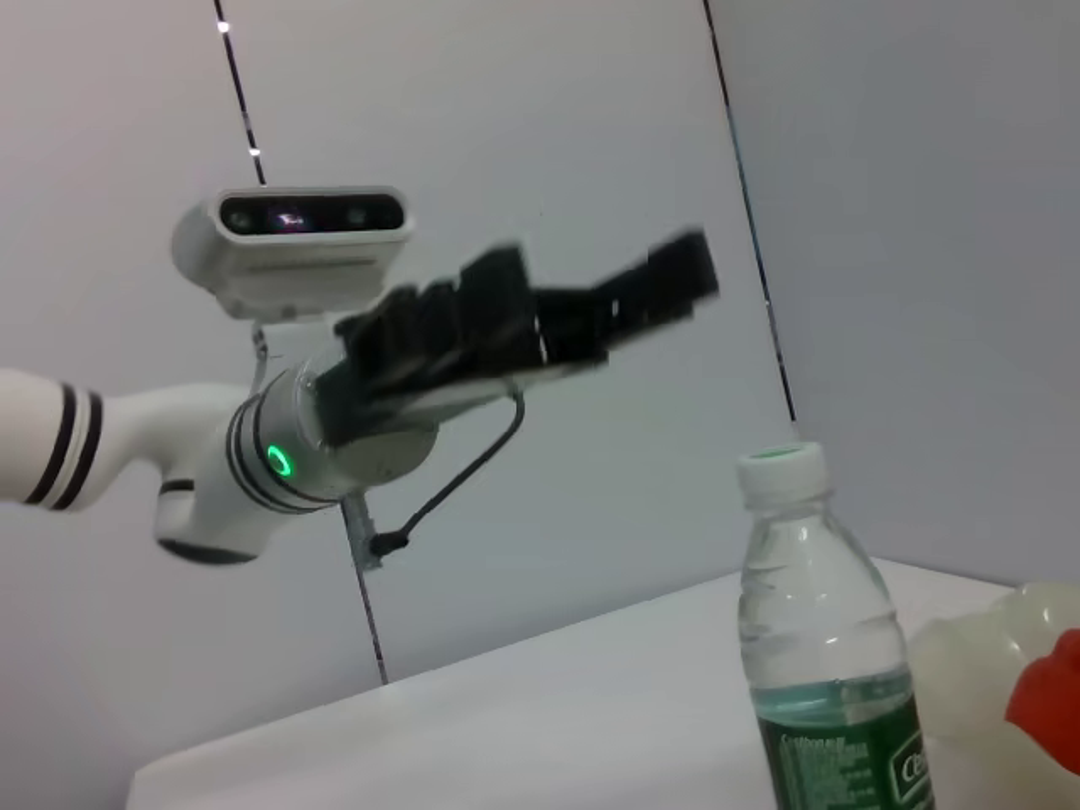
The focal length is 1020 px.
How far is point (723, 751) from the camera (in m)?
0.551
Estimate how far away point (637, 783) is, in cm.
53.6
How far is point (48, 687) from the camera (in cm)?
75.7
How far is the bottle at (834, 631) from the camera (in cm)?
36.6
